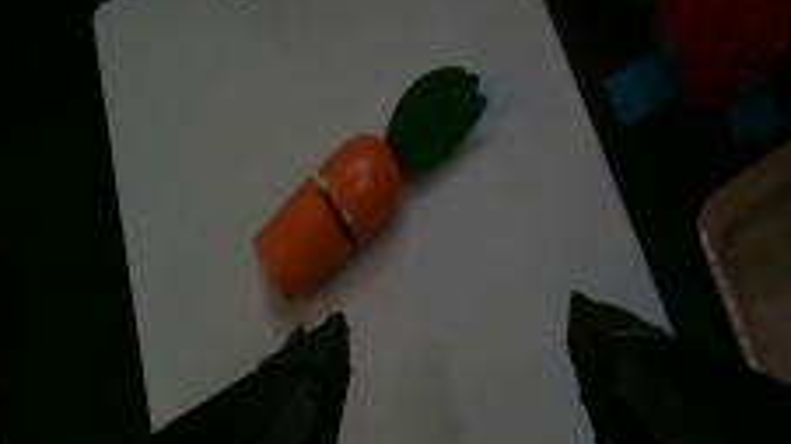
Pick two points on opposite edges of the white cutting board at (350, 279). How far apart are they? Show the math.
True size ≈ 26.0 cm
Opposite edges: (144, 359), (611, 179)
Size in the image = √((611 - 144)² + (359 - 179)²) = 500 px
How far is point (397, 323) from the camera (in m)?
0.28
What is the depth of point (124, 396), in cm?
29.5
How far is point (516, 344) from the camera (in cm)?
27.2
